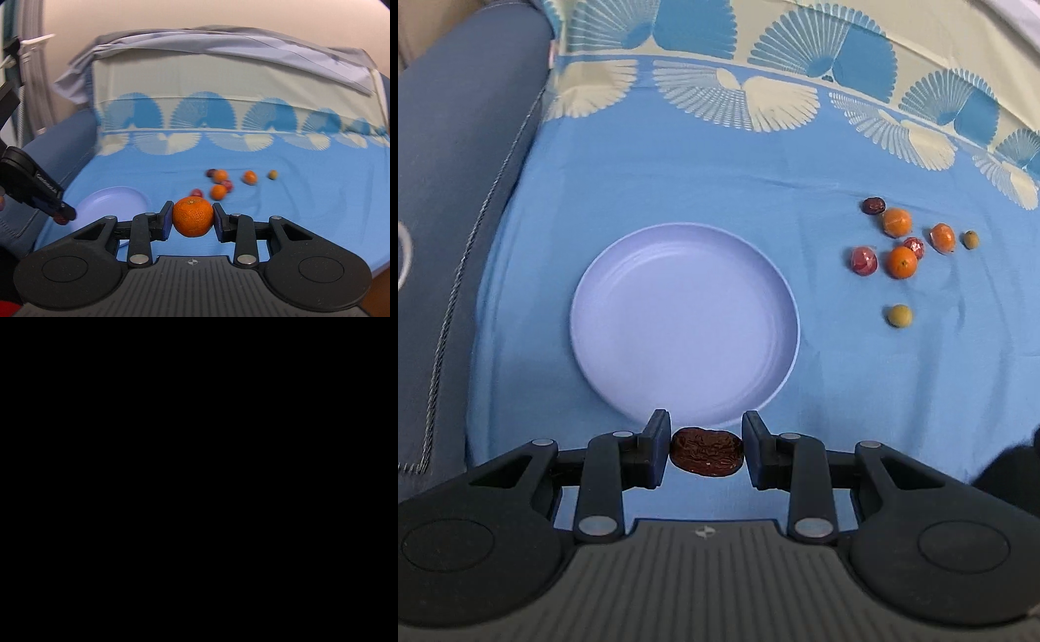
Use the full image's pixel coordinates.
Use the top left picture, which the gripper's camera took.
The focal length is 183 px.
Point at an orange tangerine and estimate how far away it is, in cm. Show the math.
Pixel: (193, 216)
Opposite edges: (193, 195), (193, 237)
Size in the image = 237 − 195 = 42 px
Real size ≈ 3.0 cm
Distance from the camera = focal length × real size ÷ size in the image = 183 × 3.0 ÷ 42 = 13.1 cm
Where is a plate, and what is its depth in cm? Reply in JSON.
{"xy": [115, 205], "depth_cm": 41.9}
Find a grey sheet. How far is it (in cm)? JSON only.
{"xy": [219, 49], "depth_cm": 61.7}
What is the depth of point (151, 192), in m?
0.477
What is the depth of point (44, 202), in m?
0.150
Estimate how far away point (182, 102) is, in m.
0.709
